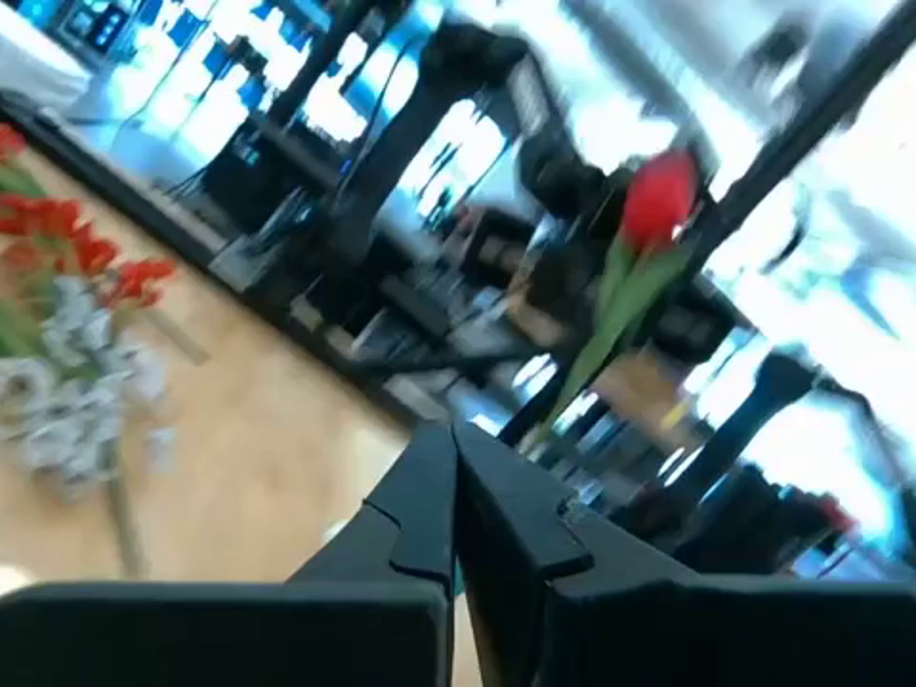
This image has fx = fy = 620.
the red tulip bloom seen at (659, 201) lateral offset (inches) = right 6.9
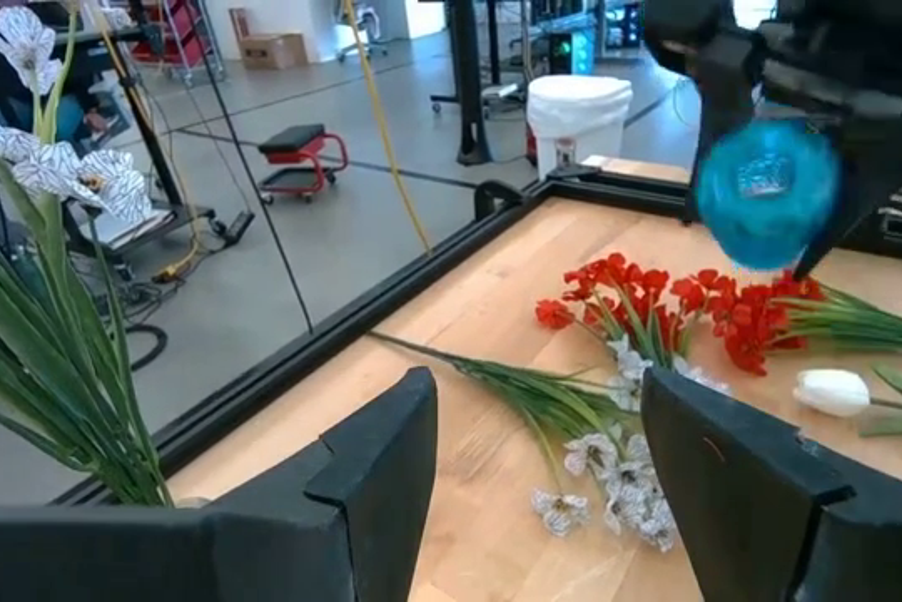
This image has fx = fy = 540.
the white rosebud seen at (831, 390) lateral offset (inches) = right 9.2
